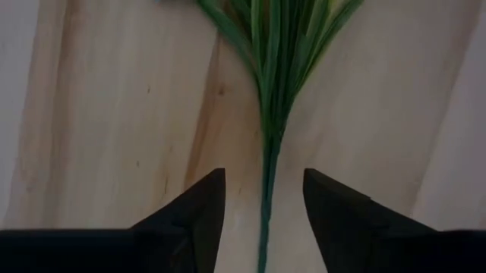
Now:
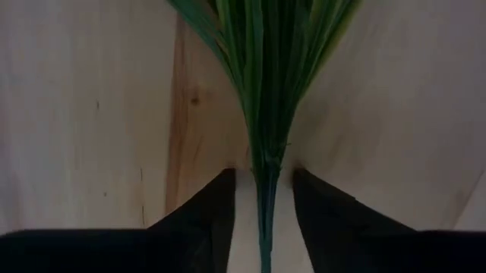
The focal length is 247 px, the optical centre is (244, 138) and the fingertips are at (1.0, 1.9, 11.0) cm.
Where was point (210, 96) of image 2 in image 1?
[231, 91]
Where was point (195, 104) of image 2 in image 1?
[221, 95]
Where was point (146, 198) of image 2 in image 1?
[171, 171]
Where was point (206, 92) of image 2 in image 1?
[229, 88]
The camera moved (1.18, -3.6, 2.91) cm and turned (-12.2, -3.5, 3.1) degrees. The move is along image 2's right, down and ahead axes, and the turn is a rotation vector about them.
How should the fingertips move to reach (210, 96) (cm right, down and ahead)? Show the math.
Match in image 1: (231, 91)
Lens distortion: small
With the camera's turn undone = (231, 91) rotated by (12.2, 3.5, -3.1) degrees = (242, 34)
Shift in y = 34 − 96 = -62 px
Pixels from centre = 34 − 138 = -104 px
Depth = (focal length × move down − pixels from centre × move ahead) / shift = (247 × (-3.6) − (-104) × 2.91) / (-62) = (-889.2 − (-302.64)) / (-62) = -586.56 / (-62) = 9.5 cm
Right of the camera = (x − centre x) × depth / focal length = (210 − 244) × 9.5 / 247 = -1.3 cm
Down from the camera = (y − centre y) × depth / focal length = (96 − 138) × 9.5 / 247 = -1.6 cm
From the fingertips = (right, down, depth) − fingertips = (-1.3, -1.6, 9.5) − (1.0, 1.9, 11.0) = (-2.3, -3.5, -1.5) cm
Between the fingers? no
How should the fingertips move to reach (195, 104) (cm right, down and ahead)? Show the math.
Match in image 1: (221, 95)
Lens distortion: small
With the camera's turn undone = (221, 95) rotated by (12.2, 3.5, -3.1) degrees = (231, 39)
Shift in y = 39 − 104 = -65 px
Pixels from centre = 39 − 138 = -99 px
Depth = (focal length × move down − pixels from centre × move ahead) / shift = (247 × (-3.6) − (-99) × 2.91) / (-65) = (-889.2 − (-288.09)) / (-65) = -601.11 / (-65) = 9.2 cm
Right of the camera = (x − centre x) × depth / focal length = (195 − 244) × 9.2 / 247 = -1.8 cm
Down from the camera = (y − centre y) × depth / focal length = (104 − 138) × 9.2 / 247 = -1.3 cm
From the fingertips = (right, down, depth) − fingertips = (-1.8, -1.3, 9.2) − (1.0, 1.9, 11.0) = (-2.8, -3.2, -1.8) cm
Between the fingers? no
